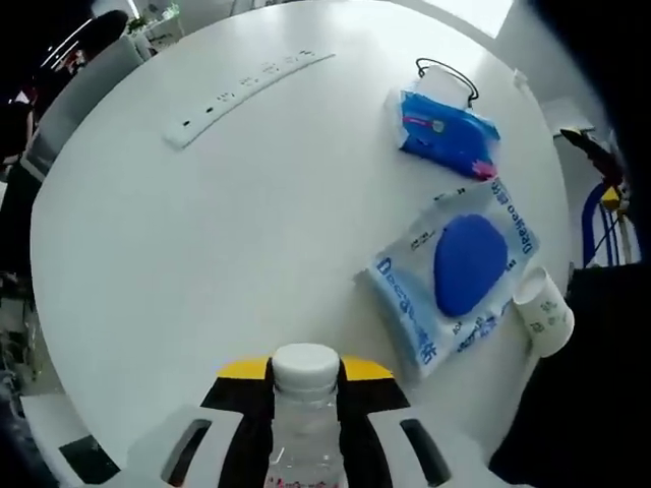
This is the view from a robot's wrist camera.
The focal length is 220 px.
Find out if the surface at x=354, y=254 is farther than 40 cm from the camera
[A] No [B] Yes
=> A
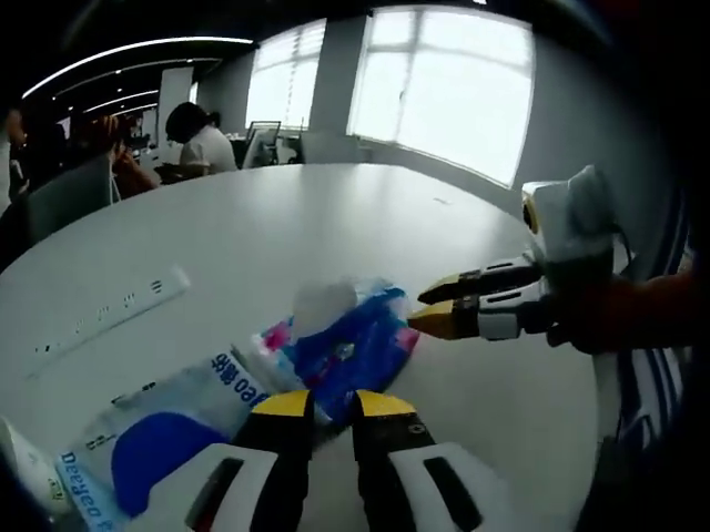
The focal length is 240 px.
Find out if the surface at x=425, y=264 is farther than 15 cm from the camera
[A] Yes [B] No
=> A
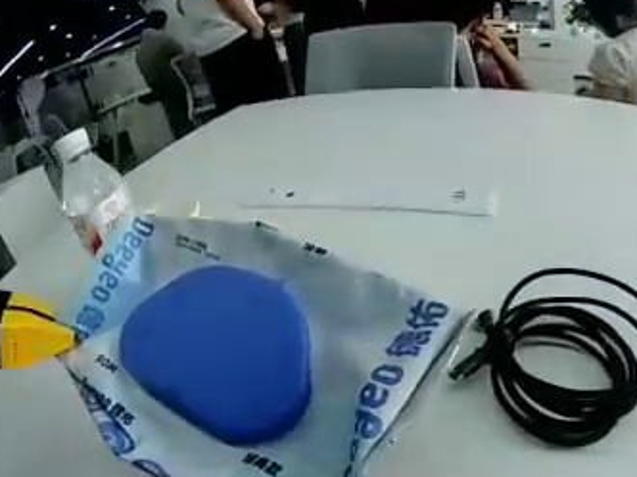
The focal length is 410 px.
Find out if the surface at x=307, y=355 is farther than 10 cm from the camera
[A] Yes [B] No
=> A
